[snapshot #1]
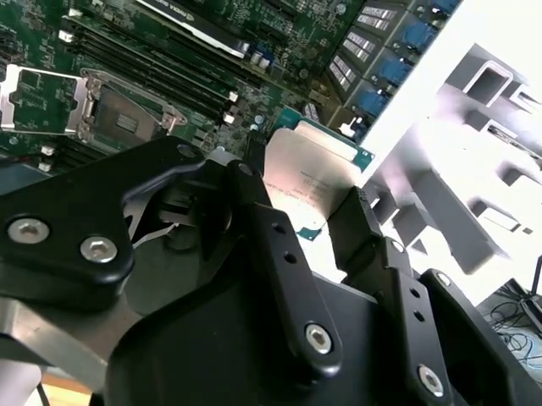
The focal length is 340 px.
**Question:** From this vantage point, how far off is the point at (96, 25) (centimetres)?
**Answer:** 27.3 cm.

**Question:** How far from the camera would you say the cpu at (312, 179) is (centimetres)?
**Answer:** 14.7 cm.

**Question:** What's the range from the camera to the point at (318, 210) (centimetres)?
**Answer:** 16.0 cm.

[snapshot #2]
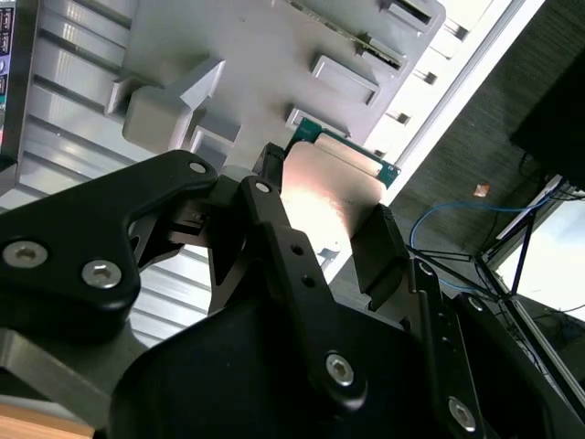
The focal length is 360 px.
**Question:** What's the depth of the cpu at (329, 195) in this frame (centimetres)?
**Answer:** 14.9 cm.

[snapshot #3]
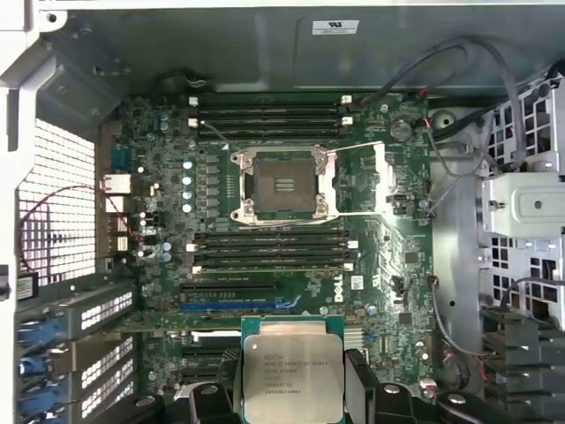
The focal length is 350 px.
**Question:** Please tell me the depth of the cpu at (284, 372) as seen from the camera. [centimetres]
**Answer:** 14.3 cm.

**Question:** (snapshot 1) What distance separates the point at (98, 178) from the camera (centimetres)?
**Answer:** 8.2 cm.

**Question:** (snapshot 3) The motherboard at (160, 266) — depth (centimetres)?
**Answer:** 33.3 cm.

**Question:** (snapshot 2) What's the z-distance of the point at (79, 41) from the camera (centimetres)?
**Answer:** 29.7 cm.

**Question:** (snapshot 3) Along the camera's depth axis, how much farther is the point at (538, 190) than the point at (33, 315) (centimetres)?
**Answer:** 4.6 cm.

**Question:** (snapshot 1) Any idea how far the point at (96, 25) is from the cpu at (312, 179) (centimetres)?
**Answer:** 24.6 cm.

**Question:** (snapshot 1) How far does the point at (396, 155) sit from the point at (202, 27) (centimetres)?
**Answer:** 23.5 cm.

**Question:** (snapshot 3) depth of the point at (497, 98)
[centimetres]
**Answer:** 35.6 cm.

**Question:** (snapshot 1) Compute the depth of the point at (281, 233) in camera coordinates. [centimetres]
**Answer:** 8.9 cm.

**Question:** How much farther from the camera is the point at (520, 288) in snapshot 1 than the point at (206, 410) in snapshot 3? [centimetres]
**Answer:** 112.4 cm.

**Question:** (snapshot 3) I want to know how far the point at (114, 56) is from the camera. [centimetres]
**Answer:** 26.3 cm.

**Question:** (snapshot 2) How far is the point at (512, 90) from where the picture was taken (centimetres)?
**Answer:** 112.1 cm.

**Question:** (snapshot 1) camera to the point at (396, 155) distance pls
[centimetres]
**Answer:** 35.6 cm.

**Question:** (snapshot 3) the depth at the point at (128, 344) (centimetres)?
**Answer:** 31.0 cm.

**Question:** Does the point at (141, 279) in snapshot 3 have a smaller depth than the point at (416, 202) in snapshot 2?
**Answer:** Yep.

